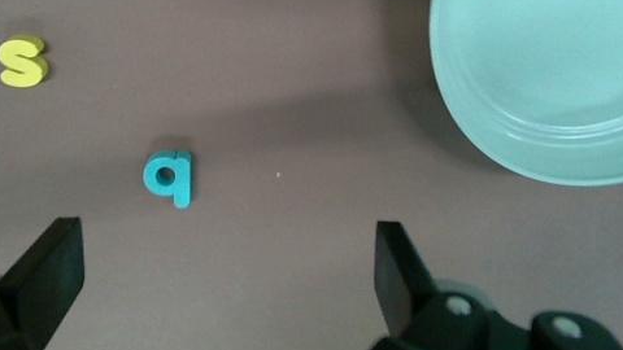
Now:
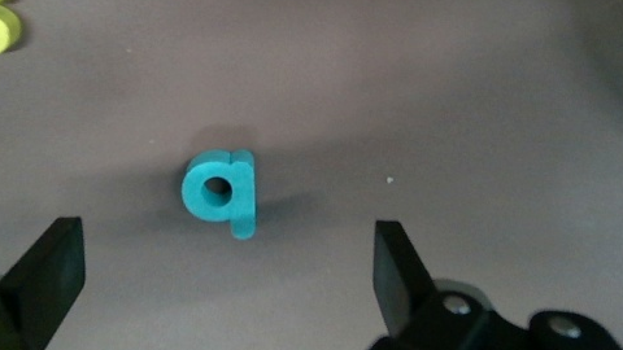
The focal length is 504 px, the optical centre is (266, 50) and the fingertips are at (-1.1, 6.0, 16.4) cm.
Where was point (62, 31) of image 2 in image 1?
[74, 71]
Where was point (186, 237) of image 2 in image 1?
[143, 205]
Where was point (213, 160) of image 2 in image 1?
[164, 156]
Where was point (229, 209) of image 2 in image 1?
[173, 188]
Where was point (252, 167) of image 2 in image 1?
[189, 162]
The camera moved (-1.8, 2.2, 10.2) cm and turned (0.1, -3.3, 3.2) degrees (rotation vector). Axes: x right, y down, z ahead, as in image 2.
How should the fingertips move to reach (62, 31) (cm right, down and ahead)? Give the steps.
In image 1: (74, 71)
Lens distortion: small
With the camera's turn undone = (74, 71) rotated by (-0.1, 3.3, -3.2) degrees = (108, 81)
Parallax in y = 81 - 31 = 50 px
Pixels from centre = 81 - 50 = 31 px
Depth = (focal length × move down - pixels from centre × move ahead) / parallax = (504 × 2.2 - 31 × 10.2) / 50 = (1108.8 - 316.2) / 50 = 792.6 / 50 = 15.9 cm
Right of the camera = (x - centre x) × depth / focal length = (62 - 266) × 15.9 / 504 = -6.4 cm
Down from the camera = (y - centre y) × depth / focal length = (31 - 50) × 15.9 / 504 = -0.6 cm
From the fingertips = (right, down, depth) - fingertips = (-6.4, -0.6, 15.9) - (-1.1, 6.0, 16.4) = (-5.3, -6.6, -0.5) cm
Would the fingertips close on that exact spot? no
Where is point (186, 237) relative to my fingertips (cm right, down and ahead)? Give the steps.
In image 1: (143, 205)
Lens distortion: small
With the camera's turn undone = (143, 205) rotated by (-0.1, 3.3, -3.2) degrees = (182, 210)
Parallax in y = 210 - 237 = -27 px
Pixels from centre = 210 - 50 = 160 px
Depth = (focal length × move down - pixels from centre × move ahead) / parallax = (504 × 2.2 - 160 × 10.2) / (-27) = (1108.8 - 1632) / (-27) = -523.2 / (-27) = 19.4 cm
Right of the camera = (x - centre x) × depth / focal length = (186 - 266) × 19.4 / 504 = -3.1 cm
Down from the camera = (y - centre y) × depth / focal length = (237 - 50) × 19.4 / 504 = 7.2 cm
From the fingertips = (right, down, depth) - fingertips = (-3.1, 7.2, 19.4) - (-1.1, 6.0, 16.4) = (-2.0, 1.2, 3.0) cm
Would the fingertips close on that exact spot? no
